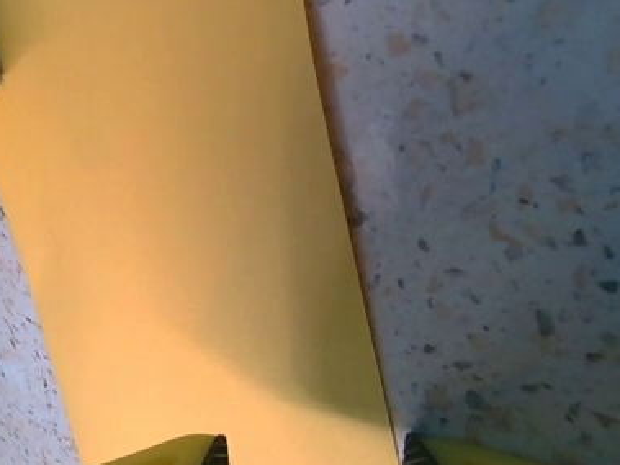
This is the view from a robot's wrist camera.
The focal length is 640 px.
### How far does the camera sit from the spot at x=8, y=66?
4.9 inches

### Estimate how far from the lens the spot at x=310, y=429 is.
4.2 inches

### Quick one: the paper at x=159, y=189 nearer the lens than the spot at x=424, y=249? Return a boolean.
false

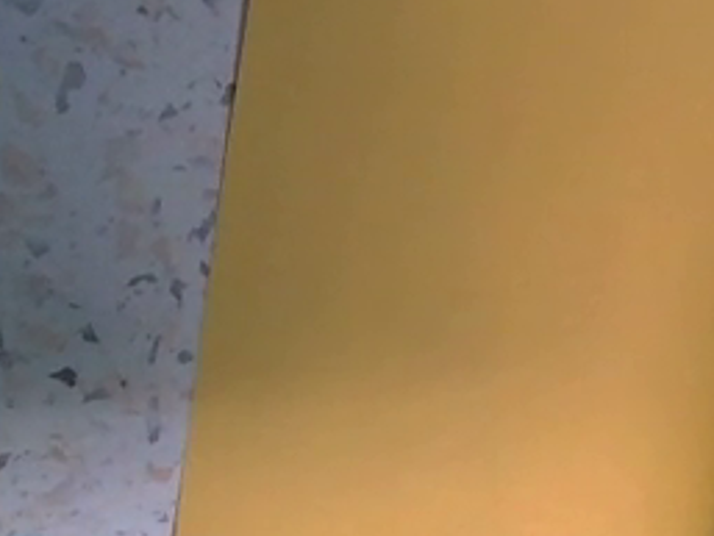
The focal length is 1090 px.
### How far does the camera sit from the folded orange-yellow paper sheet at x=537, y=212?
5.5 inches

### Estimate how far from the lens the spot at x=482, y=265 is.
5.4 inches

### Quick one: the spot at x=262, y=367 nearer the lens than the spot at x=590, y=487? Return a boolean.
true

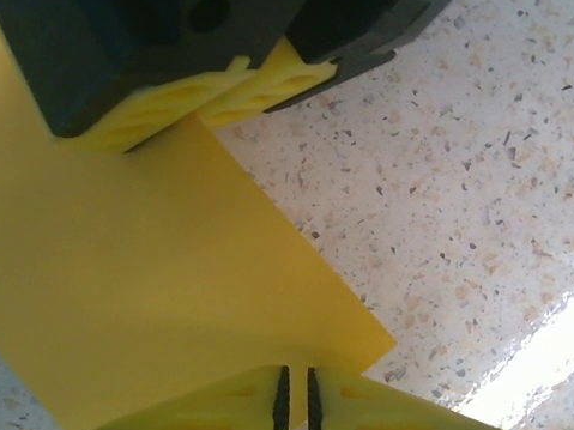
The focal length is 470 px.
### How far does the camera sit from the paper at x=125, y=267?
5.0 inches

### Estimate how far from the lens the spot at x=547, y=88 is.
5.1 inches

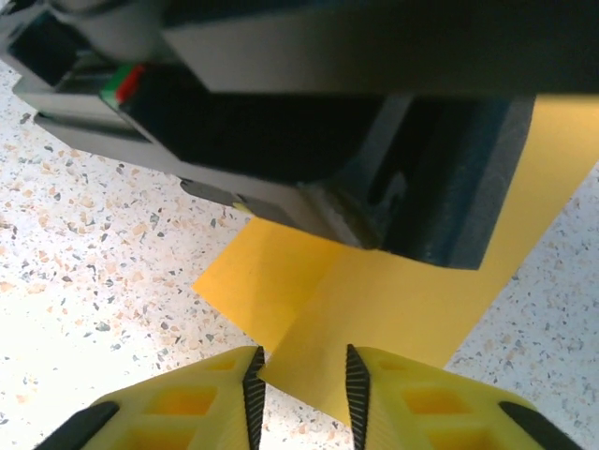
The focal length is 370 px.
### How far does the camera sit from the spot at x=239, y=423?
2.7 inches

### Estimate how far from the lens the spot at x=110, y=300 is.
5.0 inches

